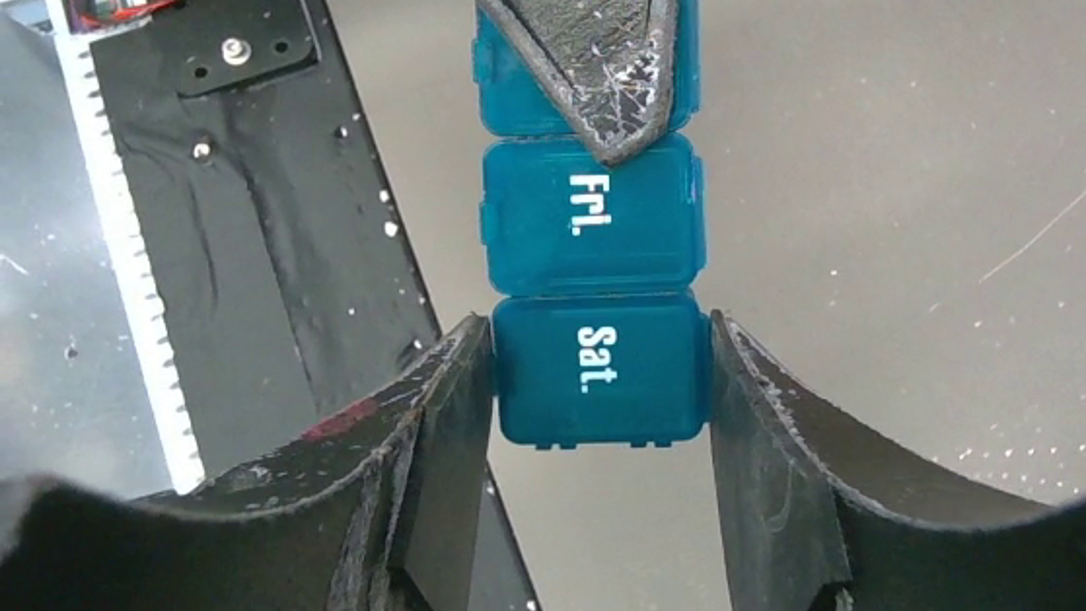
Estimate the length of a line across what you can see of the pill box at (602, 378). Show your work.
Physical size ≈ 2.7 cm
Endpoints: (599, 298), (605, 442)
Size in pixels = sqrt((605 - 599)^2 + (442 - 298)^2) = 144 px
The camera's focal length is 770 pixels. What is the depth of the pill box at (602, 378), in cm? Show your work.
Depth = focal length * physical size / size in pixels = 770 * 2.7 / 144 = 14.4 cm
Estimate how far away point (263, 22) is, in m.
0.385
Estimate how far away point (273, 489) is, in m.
0.069
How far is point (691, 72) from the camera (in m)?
0.137
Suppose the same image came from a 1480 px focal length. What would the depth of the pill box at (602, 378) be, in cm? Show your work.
Depth = focal length * physical size / size in pixels = 1480 * 2.7 / 144 = 27.8 cm
